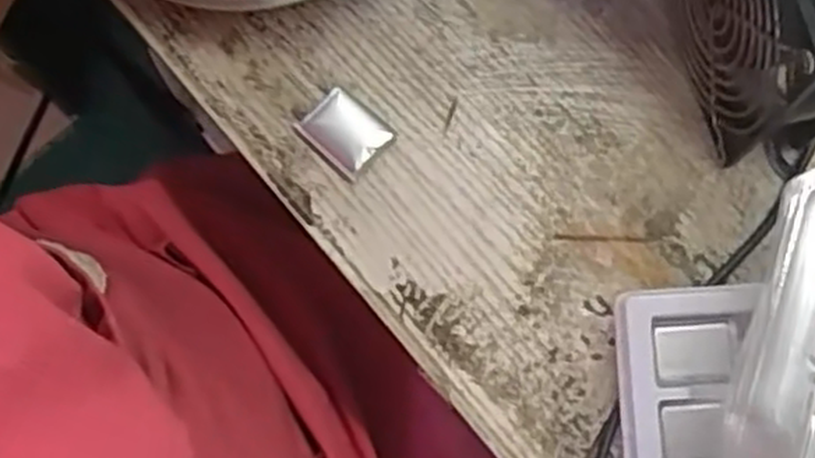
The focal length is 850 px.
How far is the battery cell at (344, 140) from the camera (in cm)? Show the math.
Edges: (316, 105), (373, 160)
Actual size ≈ 3.8 cm
Apparent size = √((373 - 316)² + (160 - 105)²) = 79 px
Depth = focal length · actual size / apparent size = 850 · 3.8 / 79 = 40.9 cm
